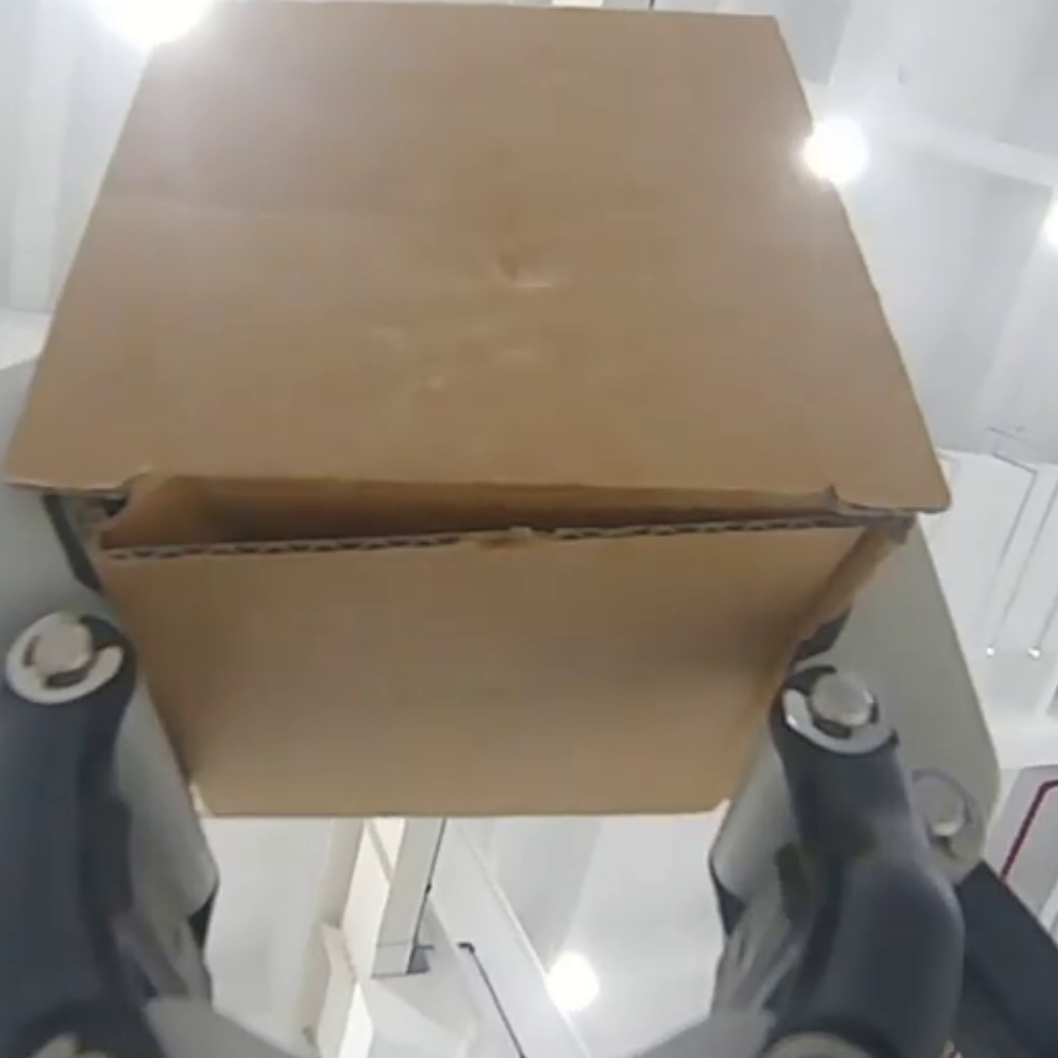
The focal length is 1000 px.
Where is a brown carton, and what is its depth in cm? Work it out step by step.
Position in the image: (474, 364)
Edges: (28, 405), (920, 418)
Size in the image = sqrt((920 - 28)**2 + (418 - 405)**2) = 892 px
True size ~ 8.3 cm
Distance from the camera = focal length * true size / size in the image = 1000 * 8.3 / 892 = 9.3 cm
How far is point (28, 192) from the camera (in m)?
3.587
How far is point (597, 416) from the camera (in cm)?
9.2
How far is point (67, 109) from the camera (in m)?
3.567
